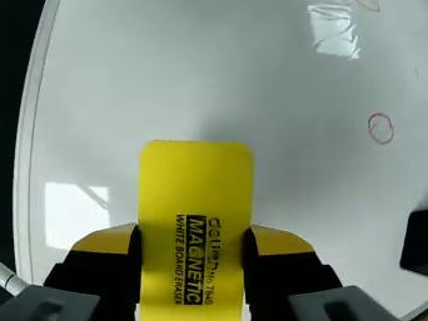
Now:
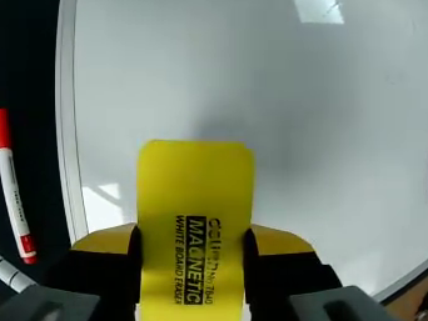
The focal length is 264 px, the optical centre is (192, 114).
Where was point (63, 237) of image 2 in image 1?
[8, 229]
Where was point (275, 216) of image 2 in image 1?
hidden
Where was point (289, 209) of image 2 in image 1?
hidden
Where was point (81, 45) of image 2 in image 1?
[54, 52]
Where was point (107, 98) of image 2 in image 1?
[66, 108]
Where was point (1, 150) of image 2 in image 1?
out of view
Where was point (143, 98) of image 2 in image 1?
[99, 114]
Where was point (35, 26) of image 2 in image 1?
[20, 27]
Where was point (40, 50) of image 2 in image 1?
[19, 51]
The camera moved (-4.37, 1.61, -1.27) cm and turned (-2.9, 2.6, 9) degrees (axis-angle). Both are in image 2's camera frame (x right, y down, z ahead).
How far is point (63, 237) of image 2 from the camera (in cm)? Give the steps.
Same point in image 1: (8, 229)
Lens distortion: too large to triangulate
Depth ≈ 19.1 cm
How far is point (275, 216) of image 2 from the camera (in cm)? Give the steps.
Same point in image 1: hidden, so can't triangulate
Depth ≈ 20.7 cm
